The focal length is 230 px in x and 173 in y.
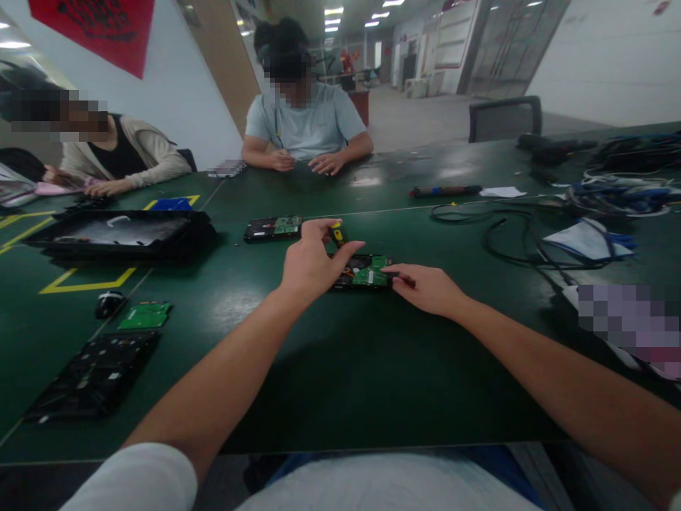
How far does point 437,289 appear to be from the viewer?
33.7 cm

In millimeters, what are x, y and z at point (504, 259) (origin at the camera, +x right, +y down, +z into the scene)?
(319, 11, 442)

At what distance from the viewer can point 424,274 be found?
1.165 feet

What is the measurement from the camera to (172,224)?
54.5 cm

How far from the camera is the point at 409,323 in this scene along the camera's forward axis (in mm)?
386

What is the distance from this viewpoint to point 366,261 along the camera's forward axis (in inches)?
17.71

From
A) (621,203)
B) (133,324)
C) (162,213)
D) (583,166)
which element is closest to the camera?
(133,324)

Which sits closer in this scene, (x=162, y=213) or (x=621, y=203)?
(x=621, y=203)

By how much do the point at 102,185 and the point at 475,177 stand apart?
1.409m

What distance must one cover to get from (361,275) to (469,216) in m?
0.369

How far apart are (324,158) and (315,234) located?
0.717 meters

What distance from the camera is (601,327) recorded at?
0.317 metres

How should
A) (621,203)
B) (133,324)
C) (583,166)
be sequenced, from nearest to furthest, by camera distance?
(133,324) < (621,203) < (583,166)

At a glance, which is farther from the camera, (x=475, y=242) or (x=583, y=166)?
(x=583, y=166)

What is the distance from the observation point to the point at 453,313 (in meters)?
0.318

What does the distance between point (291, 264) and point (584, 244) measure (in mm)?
565

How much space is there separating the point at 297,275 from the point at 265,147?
109.4 cm

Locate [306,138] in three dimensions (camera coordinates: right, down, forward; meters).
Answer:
(-0.162, -0.738, 1.088)

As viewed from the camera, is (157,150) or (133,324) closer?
(133,324)

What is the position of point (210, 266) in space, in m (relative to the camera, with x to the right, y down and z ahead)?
(-0.299, 0.035, 0.518)

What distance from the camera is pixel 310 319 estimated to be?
376 mm

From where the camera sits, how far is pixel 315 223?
284mm

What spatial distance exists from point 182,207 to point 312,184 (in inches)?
18.11
